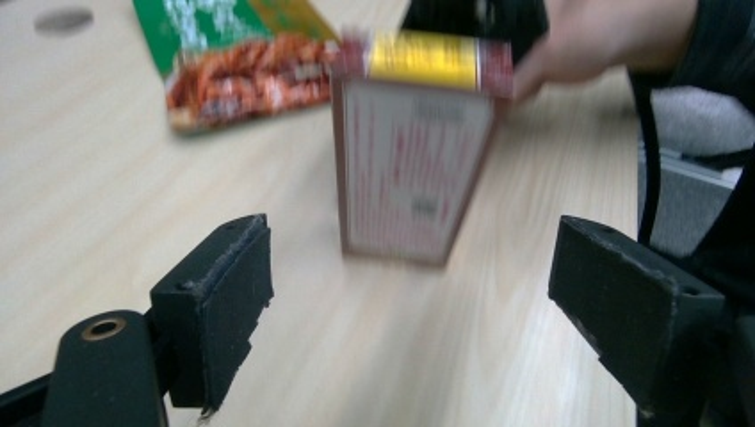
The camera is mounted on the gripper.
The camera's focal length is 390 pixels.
(1) From this photo, how wide is the box seen at (421,84)? Answer in centimeters. Answer in JSON.
Solution: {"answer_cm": 5.8}
(2) How far does the box seen at (421,84) extend at its longest? Answer in centimeters. Answer in JSON.
Solution: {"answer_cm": 12.0}
(3) Between the snack bag seen at (244,52) and the box seen at (421,84), which is at greater depth? Answer in JSON.
Solution: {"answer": "snack bag"}
